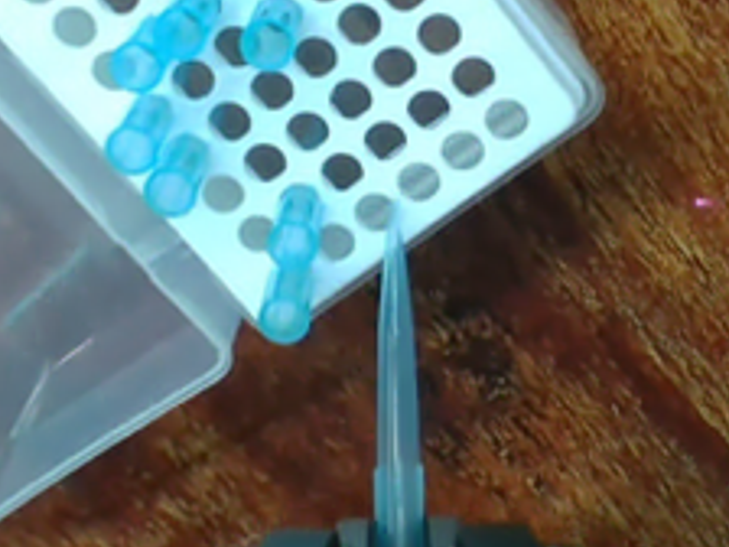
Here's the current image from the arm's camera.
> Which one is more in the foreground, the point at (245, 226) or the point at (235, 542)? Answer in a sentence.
Of the point at (235, 542) and the point at (245, 226), the one nearer the lens is the point at (245, 226).
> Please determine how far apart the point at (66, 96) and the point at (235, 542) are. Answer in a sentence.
The Euclidean distance from the point at (66, 96) to the point at (235, 542) measures 154 millimetres.
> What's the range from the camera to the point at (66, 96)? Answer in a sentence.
Relative to the camera, the point at (66, 96) sits at a depth of 275 millimetres.
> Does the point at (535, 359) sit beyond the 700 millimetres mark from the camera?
No.
